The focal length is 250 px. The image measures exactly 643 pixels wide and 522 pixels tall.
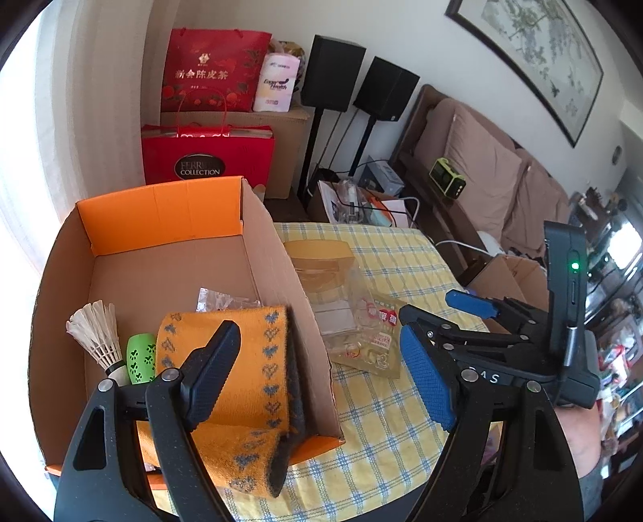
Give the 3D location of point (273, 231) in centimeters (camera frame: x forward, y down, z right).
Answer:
(24.2, -2.6, -4.5)

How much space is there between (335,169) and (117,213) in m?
0.963

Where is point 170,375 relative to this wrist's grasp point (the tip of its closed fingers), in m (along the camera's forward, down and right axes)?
(-0.062, 0.006, -0.052)

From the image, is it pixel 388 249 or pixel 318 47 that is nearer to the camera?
pixel 388 249

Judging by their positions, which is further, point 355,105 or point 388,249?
point 355,105

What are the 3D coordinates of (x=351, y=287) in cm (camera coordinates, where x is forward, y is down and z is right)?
(34.1, 4.0, 4.4)

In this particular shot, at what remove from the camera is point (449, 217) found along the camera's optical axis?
669mm

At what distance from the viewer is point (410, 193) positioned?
0.896 m

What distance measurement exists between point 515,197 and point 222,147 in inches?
57.81

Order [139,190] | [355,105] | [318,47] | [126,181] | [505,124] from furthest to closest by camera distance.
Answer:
[505,124]
[355,105]
[318,47]
[126,181]
[139,190]

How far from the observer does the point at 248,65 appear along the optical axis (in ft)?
1.346

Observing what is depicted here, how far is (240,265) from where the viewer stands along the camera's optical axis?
1.035 feet

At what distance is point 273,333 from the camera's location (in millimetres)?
203

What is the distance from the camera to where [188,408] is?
2.40 inches

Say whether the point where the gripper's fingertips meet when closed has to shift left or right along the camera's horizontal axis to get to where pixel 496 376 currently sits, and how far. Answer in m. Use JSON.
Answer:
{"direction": "right", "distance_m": 0.101}

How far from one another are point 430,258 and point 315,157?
0.743 metres

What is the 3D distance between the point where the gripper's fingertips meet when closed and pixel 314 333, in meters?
0.056

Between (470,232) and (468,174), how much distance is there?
359mm

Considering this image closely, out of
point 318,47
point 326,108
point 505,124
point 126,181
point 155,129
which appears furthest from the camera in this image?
point 505,124

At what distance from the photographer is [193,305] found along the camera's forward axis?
0.259 metres

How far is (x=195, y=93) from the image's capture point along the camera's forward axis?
0.415 metres

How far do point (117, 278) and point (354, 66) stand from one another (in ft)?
2.377

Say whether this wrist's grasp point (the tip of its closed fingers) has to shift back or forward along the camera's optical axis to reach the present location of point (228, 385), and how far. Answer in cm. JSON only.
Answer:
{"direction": "forward", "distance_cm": 4.4}

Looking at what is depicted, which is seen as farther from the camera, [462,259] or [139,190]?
[462,259]

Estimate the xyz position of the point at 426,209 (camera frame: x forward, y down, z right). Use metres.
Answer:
(0.798, -0.170, 0.371)

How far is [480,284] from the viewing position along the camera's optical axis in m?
0.484

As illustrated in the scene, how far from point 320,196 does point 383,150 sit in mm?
554
